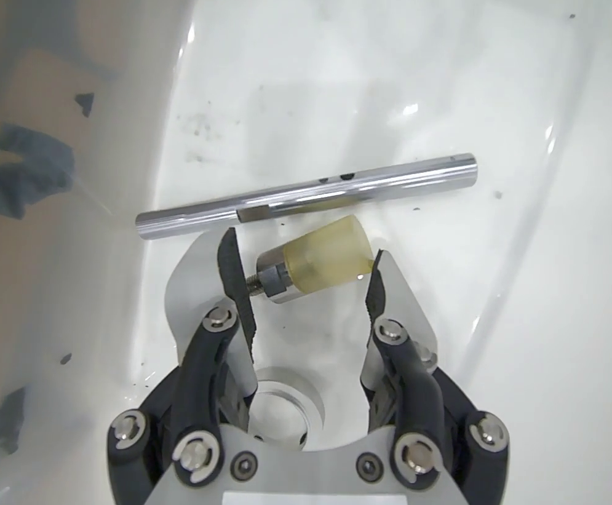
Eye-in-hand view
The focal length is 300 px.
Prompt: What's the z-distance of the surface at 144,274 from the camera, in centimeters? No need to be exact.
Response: 16 cm

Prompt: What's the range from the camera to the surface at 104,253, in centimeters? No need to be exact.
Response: 14 cm

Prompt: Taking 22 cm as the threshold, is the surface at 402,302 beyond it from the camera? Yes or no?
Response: No

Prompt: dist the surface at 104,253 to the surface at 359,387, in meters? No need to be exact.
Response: 0.14 m

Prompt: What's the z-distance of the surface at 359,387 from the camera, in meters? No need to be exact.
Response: 0.15 m

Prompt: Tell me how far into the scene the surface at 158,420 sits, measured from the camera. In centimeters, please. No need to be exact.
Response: 7 cm

